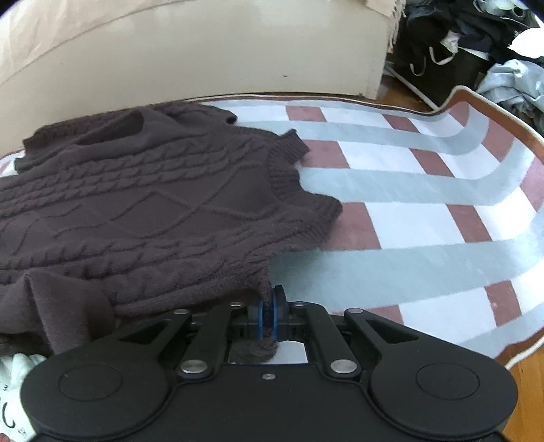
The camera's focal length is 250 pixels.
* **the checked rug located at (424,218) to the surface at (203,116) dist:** 33.4 centimetres
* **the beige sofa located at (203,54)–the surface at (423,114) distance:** 47.1 centimetres
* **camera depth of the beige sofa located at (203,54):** 37.7 centimetres
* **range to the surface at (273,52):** 38.5 centimetres
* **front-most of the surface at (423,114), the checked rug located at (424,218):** the checked rug located at (424,218)
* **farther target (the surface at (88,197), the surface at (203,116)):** the surface at (203,116)
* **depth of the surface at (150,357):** 5.7 centimetres
